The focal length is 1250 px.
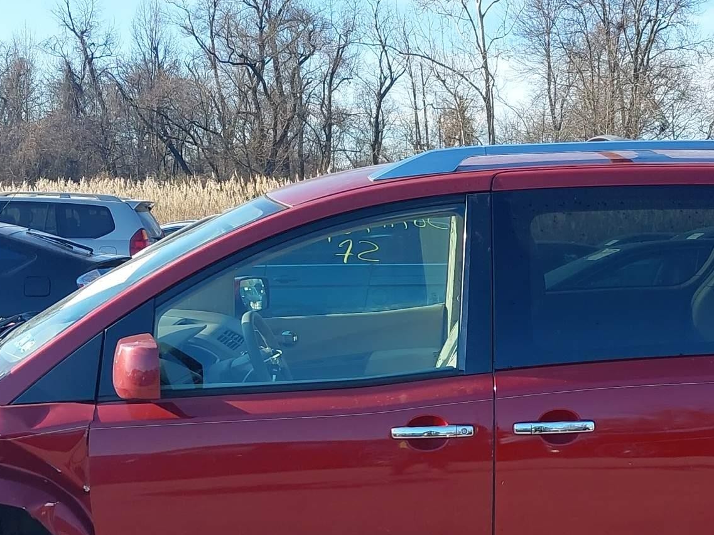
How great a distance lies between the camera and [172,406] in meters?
4.21

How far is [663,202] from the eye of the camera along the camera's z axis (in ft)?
14.1

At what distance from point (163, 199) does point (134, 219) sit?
1424cm

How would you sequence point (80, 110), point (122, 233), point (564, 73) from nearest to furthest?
point (122, 233) < point (564, 73) < point (80, 110)

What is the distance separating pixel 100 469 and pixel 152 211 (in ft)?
82.7

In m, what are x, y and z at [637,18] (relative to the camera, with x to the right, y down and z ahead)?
(6.11, -5.42, 27.22)

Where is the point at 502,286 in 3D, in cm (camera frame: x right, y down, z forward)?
(49, 6, 421)

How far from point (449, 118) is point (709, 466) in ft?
76.6

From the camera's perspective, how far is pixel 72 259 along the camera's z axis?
1059 centimetres

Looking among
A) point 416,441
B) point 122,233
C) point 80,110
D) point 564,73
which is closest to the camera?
point 416,441

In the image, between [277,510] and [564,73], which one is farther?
[564,73]

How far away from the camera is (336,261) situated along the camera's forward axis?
4397mm

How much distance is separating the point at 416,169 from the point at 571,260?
2.16ft

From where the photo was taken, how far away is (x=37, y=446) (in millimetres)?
4261

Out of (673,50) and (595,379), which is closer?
(595,379)

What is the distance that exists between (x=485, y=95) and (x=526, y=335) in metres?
21.0

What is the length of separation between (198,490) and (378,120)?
37.5 meters

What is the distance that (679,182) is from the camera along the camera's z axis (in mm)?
4294

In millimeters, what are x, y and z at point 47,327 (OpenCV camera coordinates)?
(-1114, 224, 4699)

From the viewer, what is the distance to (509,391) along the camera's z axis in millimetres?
4078

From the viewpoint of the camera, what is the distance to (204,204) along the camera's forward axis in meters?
30.6

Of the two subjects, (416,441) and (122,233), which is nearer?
(416,441)

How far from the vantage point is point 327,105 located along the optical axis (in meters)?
43.5
